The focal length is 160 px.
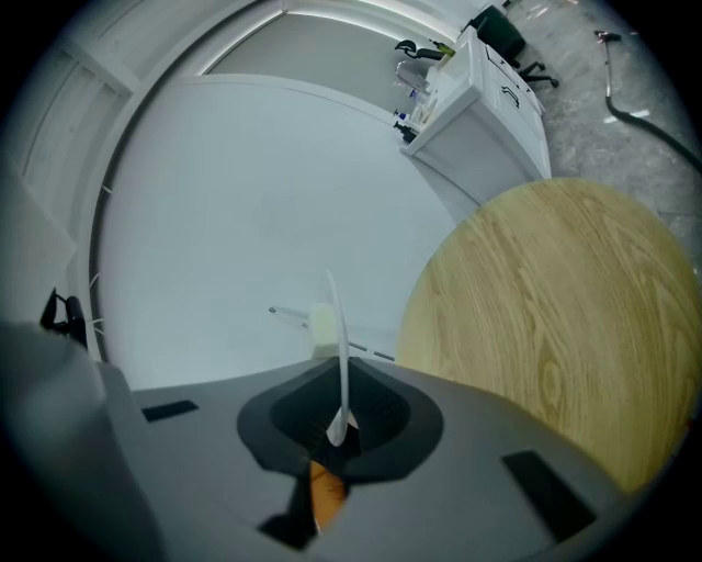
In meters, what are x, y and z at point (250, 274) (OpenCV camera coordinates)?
(-0.472, -0.019, 0.714)

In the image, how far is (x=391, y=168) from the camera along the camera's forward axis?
0.740m

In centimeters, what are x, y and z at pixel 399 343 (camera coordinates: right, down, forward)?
(14.5, 18.9, 46.0)

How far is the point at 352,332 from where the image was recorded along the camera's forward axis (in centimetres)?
84.4

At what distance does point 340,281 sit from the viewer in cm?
79.2

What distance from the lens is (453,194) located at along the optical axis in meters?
0.818

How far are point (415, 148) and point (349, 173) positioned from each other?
14.32 inches

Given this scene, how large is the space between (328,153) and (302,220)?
14.04 inches

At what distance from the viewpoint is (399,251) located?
819mm

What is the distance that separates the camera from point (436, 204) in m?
0.810

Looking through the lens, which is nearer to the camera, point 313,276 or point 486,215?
point 486,215

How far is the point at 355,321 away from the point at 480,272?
64.9cm

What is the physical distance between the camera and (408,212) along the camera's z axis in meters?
0.793

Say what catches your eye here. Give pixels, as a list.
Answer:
- plate [340,351]
- table [548,317]

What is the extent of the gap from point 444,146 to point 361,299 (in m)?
0.845

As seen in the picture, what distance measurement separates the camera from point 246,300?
727mm

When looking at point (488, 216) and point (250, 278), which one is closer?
point (488, 216)

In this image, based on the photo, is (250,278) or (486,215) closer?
(486,215)
